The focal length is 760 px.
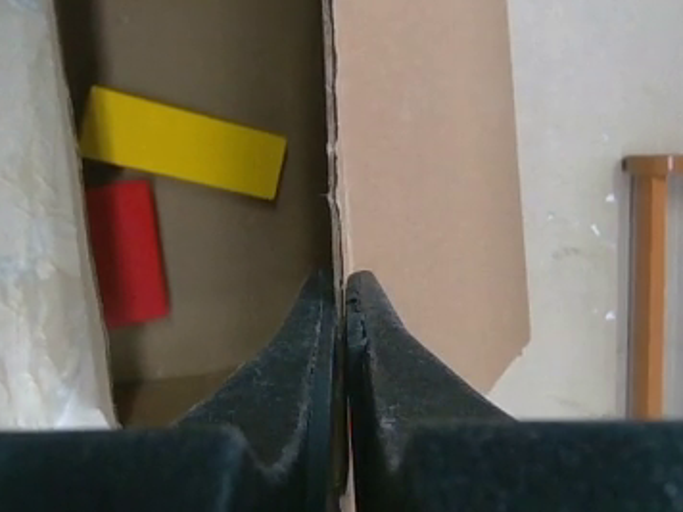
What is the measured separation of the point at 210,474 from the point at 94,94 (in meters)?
0.29

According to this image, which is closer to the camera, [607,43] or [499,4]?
[499,4]

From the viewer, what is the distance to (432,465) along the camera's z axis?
1.35 inches

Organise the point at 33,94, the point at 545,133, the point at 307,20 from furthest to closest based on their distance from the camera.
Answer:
the point at 545,133 > the point at 307,20 > the point at 33,94

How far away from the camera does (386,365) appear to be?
95mm

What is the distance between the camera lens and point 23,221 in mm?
306

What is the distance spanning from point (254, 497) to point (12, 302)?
11.49 inches

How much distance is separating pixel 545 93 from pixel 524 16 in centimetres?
4.4

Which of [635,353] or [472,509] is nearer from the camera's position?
[472,509]

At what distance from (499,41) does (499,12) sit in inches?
0.54

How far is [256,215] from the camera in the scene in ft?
1.12

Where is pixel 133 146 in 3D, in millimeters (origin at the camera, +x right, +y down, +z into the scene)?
(-85, -45, 307)

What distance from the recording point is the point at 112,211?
1.009ft

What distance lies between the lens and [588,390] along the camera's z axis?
458 mm

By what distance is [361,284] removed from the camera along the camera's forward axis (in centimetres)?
13.2

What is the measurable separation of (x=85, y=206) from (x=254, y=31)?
4.27 inches

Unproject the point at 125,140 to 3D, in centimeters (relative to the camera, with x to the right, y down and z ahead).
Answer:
(-8.8, -4.7, 30.5)

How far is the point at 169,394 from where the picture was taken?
0.33 meters

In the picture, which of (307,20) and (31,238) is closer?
(31,238)

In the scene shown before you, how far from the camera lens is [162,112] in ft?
1.02

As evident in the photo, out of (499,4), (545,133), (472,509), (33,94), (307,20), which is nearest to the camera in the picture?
(472,509)

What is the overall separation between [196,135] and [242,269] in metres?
0.07

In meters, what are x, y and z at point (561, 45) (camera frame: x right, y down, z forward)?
(0.125, -0.120, 0.421)
